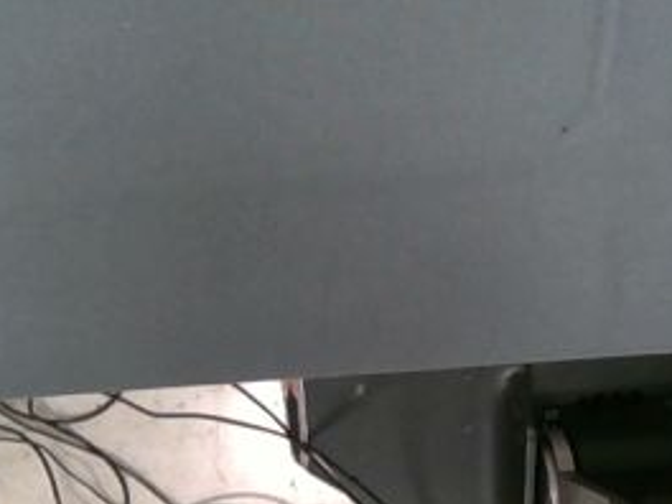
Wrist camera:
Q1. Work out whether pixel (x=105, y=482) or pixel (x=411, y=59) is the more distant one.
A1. pixel (x=105, y=482)

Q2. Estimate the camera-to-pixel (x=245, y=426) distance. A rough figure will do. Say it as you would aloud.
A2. fifty-six inches

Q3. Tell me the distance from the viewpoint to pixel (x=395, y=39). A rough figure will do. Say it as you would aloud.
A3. ten inches

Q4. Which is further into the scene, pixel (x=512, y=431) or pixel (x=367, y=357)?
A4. pixel (x=512, y=431)

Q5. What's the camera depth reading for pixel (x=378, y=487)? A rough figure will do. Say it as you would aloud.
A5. forty-three inches

